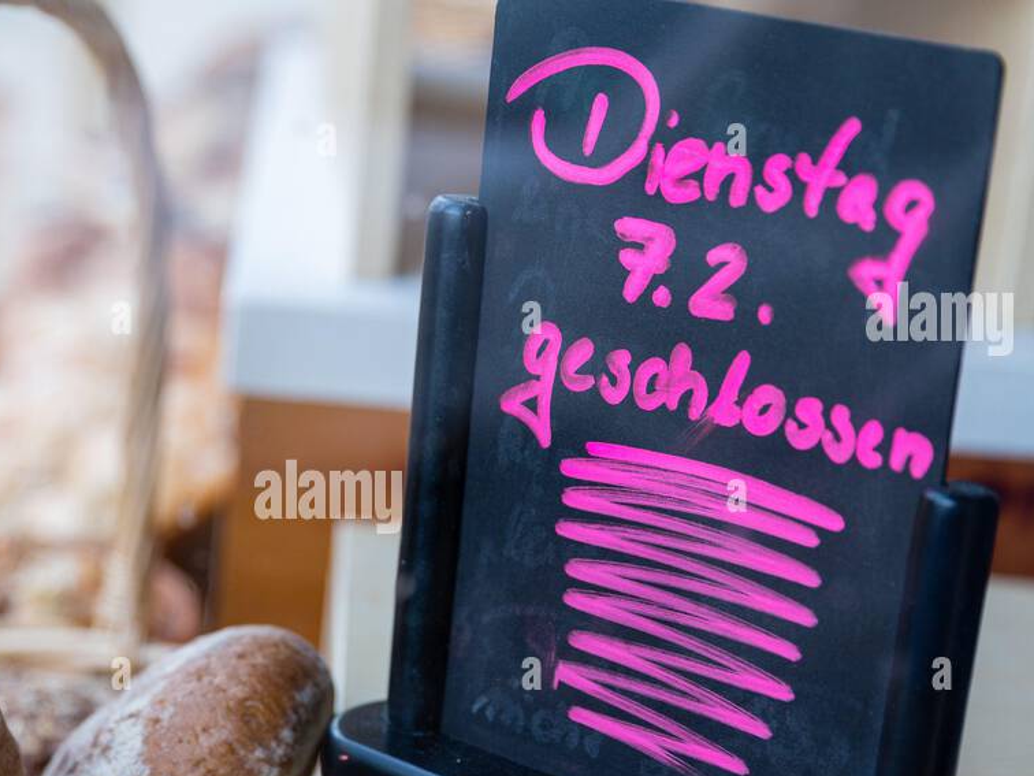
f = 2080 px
The scene depth at the pink scribble marking at column 681, row 594 is 23 inches.
The vector from the point at column 705, row 423 to the pink scribble marking at column 681, row 594 has a length of 2 inches.
The estimated depth of the point at column 746, row 349 from the camera is 22 inches.
Straight-line distance, the point at column 746, row 349 to the point at column 679, row 404: 1 inch.
The point at column 705, row 423 has a depth from the camera of 22 inches.
The point at column 679, row 404 has a depth from the camera of 22 inches.
From the lens, the point at column 573, row 444 is about 23 inches away.
